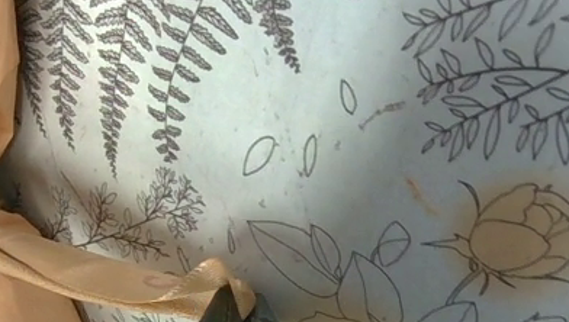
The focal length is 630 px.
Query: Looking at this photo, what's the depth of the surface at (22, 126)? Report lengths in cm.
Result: The surface at (22, 126) appears at a camera distance of 18.7 cm.
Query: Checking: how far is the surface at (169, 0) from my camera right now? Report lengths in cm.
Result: The surface at (169, 0) sits 14.0 cm from the camera.
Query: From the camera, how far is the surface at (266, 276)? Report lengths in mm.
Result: From the viewpoint of this photo, the surface at (266, 276) is 145 mm away.
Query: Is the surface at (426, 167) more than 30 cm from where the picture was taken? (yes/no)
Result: no
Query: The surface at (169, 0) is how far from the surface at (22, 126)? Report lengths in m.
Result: Measured point to point, the surface at (22, 126) and the surface at (169, 0) are 0.076 m apart.
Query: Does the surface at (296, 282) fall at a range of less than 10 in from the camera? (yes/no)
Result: yes
